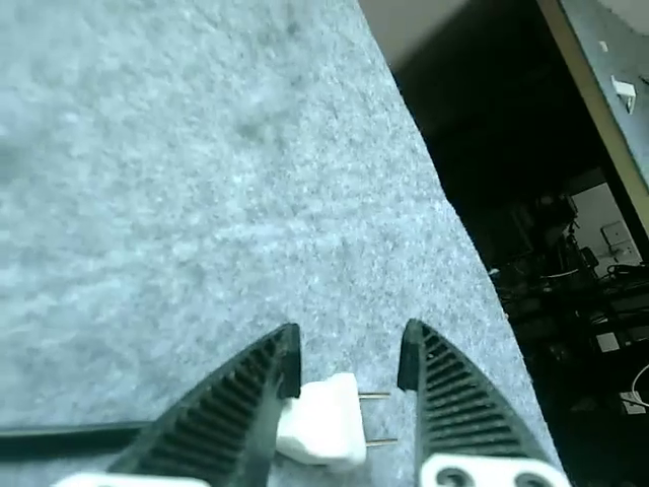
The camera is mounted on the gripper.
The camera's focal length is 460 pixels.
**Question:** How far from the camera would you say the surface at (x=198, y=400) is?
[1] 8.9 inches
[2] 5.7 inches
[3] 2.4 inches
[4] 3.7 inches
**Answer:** 4

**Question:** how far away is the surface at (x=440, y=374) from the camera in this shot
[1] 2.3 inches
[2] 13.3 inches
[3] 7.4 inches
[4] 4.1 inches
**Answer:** 4

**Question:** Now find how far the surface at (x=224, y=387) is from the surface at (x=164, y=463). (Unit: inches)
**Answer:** 0.9 inches

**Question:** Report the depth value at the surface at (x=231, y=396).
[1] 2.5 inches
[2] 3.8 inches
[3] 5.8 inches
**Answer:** 2

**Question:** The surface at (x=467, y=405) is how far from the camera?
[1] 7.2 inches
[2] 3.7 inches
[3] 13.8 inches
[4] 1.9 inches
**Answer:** 2

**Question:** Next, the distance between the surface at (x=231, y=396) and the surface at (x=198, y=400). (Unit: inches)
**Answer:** 0.3 inches

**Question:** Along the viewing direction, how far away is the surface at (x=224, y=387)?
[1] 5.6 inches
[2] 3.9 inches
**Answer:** 2

